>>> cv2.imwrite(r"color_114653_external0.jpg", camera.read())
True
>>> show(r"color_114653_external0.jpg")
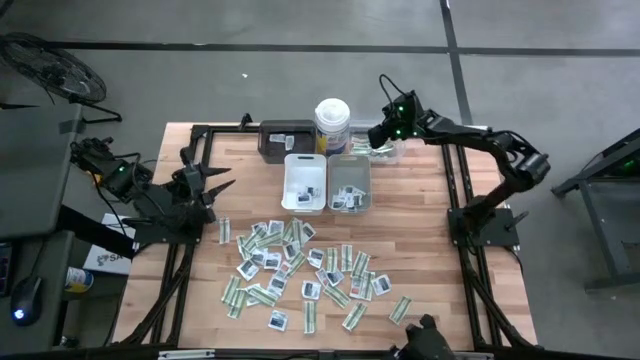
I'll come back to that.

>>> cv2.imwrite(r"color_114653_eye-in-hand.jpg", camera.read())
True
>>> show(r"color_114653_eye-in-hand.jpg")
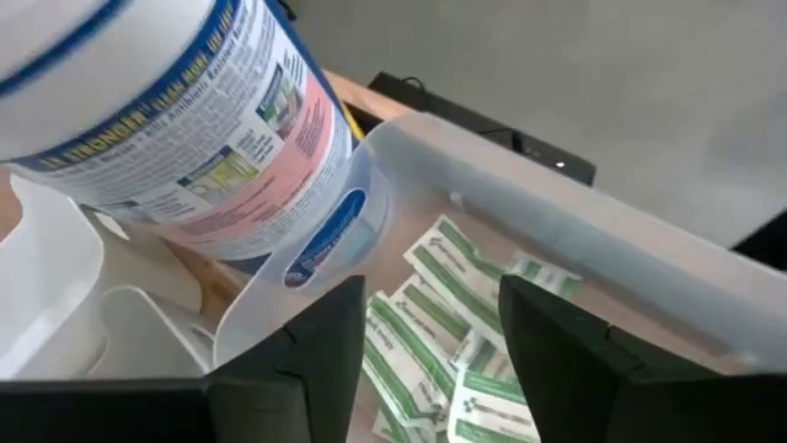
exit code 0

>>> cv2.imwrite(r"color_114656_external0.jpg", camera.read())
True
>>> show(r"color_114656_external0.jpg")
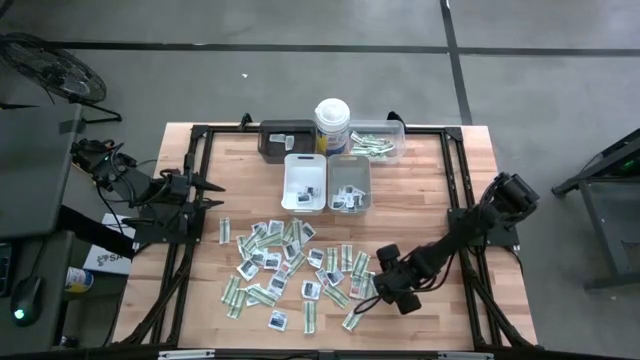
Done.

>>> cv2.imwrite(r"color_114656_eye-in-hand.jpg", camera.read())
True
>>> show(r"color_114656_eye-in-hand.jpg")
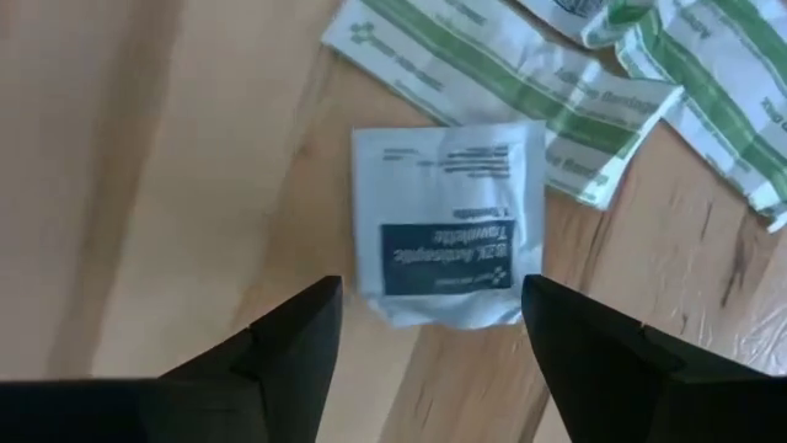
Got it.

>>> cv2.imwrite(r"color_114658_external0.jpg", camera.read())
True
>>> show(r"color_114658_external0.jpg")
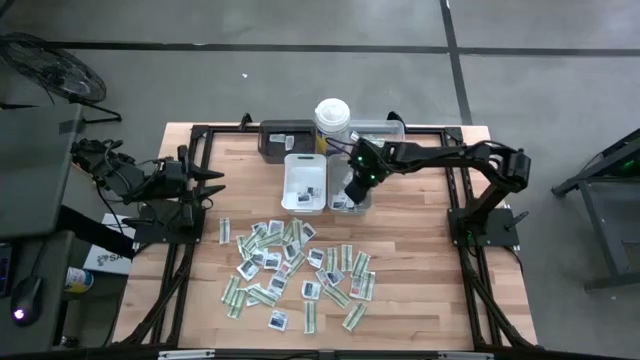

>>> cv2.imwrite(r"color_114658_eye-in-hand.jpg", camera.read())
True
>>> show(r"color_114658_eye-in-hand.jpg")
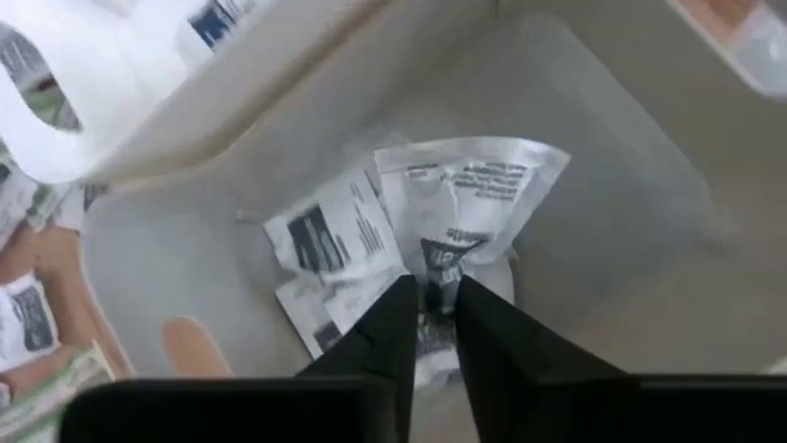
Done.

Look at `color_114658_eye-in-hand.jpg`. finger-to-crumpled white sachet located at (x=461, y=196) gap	26 mm
